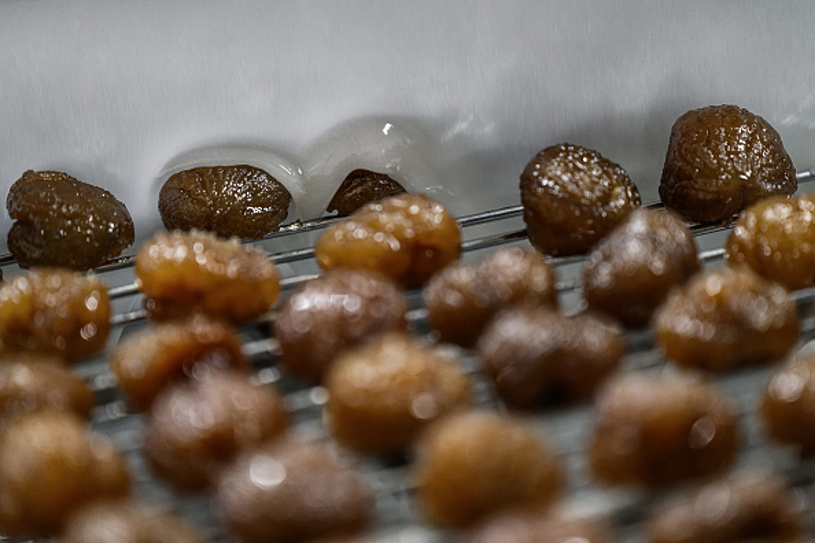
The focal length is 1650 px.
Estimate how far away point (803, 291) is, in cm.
42.6
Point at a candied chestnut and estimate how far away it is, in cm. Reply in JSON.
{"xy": [662, 431], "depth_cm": 34.1}
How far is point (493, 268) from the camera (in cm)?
41.3
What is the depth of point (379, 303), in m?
0.398
